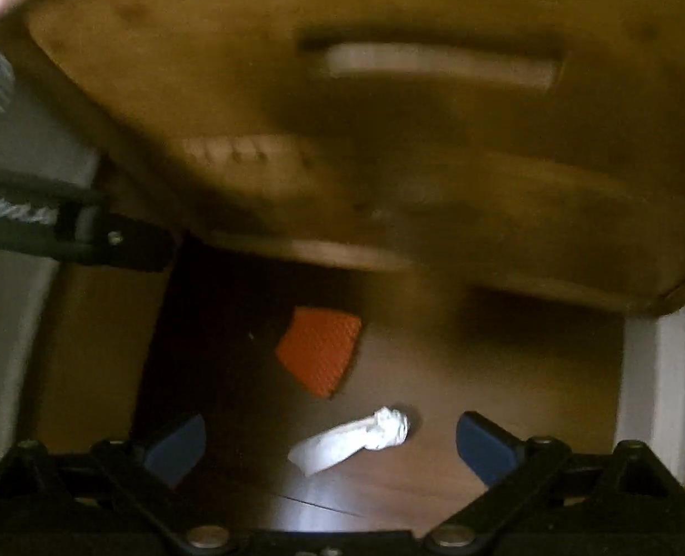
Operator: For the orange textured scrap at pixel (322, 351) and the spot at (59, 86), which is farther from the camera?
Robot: Probably the orange textured scrap at pixel (322, 351).
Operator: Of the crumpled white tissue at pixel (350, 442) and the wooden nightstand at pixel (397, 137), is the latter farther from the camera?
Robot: no
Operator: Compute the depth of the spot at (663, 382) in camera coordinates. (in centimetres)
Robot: The camera is 33.7 centimetres from the spot at (663, 382).
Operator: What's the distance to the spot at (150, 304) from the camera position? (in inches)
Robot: Around 14.1 inches.
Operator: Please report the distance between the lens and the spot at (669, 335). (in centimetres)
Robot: It's about 34.9 centimetres away.
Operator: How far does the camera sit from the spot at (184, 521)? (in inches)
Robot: Roughly 2.2 inches from the viewpoint.
